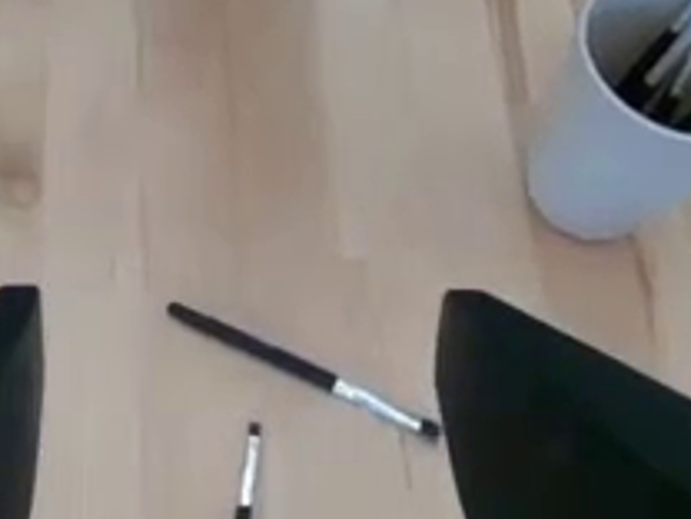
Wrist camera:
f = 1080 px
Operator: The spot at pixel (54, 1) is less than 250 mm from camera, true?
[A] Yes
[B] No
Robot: [B] No
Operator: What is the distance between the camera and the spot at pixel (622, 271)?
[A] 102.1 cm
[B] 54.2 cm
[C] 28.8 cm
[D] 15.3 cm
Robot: [B] 54.2 cm
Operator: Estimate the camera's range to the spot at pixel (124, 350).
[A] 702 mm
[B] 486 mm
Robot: [B] 486 mm
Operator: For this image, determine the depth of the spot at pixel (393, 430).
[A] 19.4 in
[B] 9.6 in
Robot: [A] 19.4 in
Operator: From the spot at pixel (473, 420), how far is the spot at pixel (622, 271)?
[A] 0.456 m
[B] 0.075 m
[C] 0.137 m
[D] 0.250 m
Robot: [A] 0.456 m
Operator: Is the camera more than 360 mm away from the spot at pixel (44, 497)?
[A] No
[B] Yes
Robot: [B] Yes
